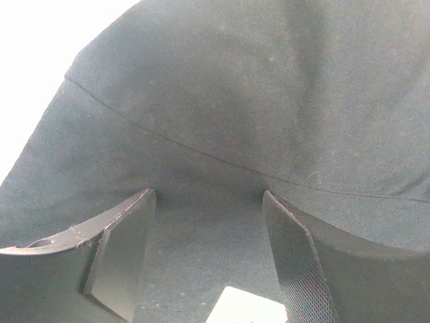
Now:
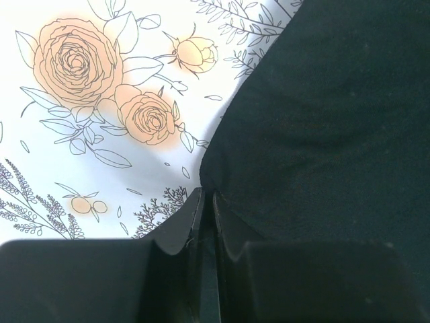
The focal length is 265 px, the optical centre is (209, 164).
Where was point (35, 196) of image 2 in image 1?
out of view
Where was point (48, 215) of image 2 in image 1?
out of view
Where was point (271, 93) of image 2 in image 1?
[28, 212]
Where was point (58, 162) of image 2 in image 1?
out of view
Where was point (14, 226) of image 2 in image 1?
out of view
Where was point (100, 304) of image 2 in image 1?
on the gripper
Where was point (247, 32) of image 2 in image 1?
out of view
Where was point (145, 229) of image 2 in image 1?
out of view
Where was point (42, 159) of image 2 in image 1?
out of view
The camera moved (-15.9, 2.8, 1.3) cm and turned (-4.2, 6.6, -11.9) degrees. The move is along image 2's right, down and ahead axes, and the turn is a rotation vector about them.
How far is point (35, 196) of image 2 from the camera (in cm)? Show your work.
Match in image 1: out of view, so can't triangulate
Depth ≈ 14.9 cm
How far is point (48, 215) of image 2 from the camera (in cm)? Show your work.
Match in image 1: out of view, so can't triangulate
Depth ≈ 15.4 cm
